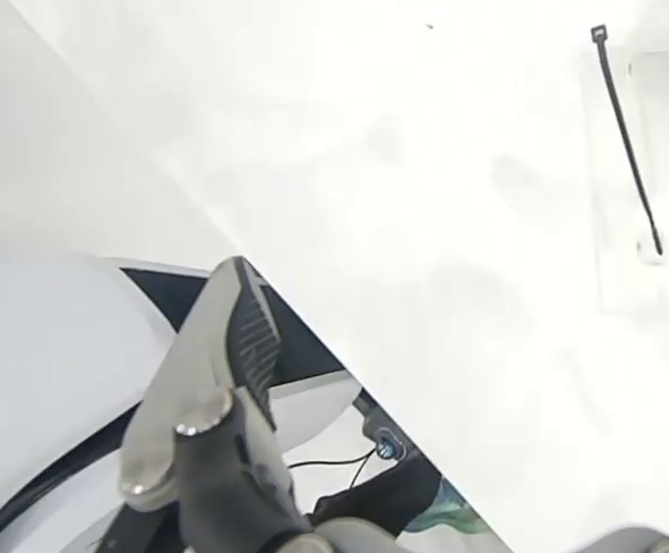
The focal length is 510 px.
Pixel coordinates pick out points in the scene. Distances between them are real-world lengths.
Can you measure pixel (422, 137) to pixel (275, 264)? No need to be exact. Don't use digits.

seventeen centimetres

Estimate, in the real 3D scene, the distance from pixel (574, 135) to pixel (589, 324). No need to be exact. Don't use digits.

nine centimetres

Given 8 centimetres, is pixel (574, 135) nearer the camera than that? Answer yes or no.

no

